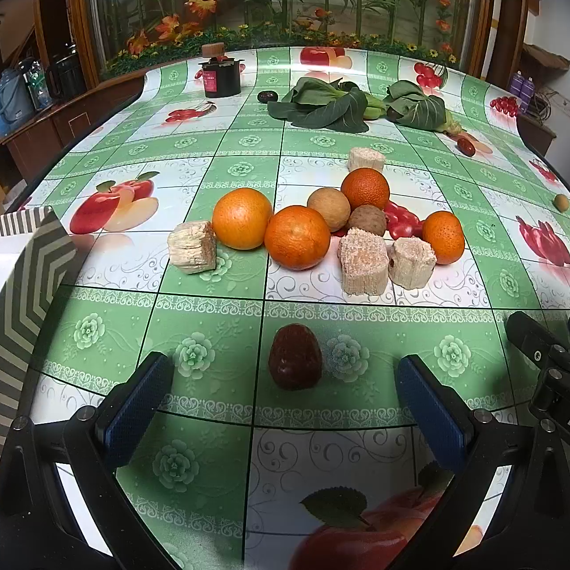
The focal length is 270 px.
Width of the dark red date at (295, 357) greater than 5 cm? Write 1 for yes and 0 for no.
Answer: 0
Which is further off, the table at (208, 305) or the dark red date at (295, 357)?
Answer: the table
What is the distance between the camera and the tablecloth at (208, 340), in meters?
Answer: 0.122 m
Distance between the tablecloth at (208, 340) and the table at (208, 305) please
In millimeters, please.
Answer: 19 mm
